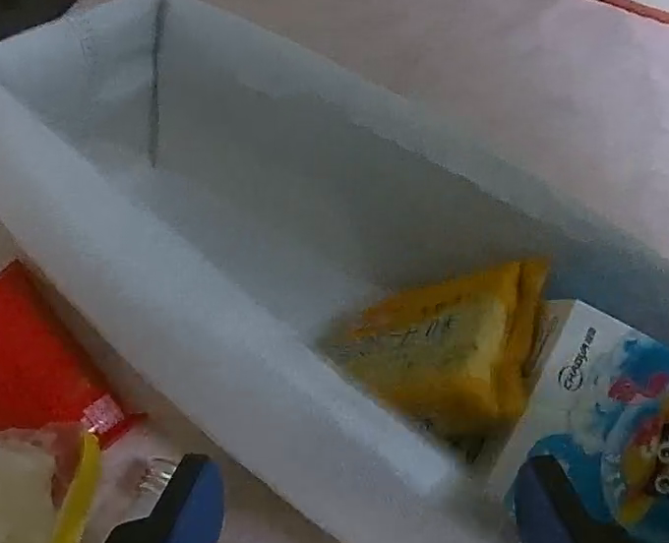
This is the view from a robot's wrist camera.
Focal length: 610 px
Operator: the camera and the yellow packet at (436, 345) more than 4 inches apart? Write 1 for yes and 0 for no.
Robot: 1
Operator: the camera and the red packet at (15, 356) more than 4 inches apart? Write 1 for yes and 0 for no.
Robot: 1
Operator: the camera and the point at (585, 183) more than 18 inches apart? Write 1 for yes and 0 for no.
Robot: 0
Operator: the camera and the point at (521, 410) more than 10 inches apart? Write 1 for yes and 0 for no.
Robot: 0
